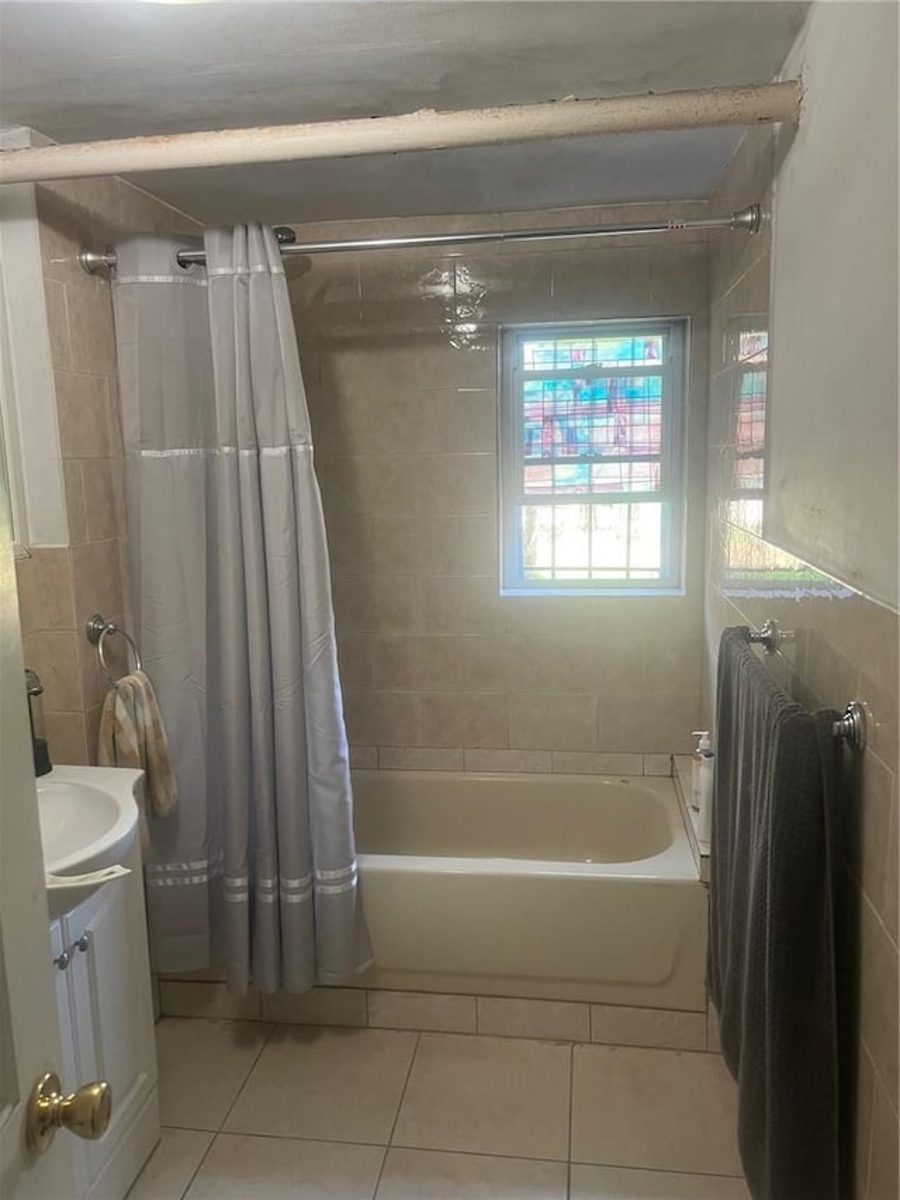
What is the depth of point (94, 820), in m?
1.867
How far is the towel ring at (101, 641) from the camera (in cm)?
221.7
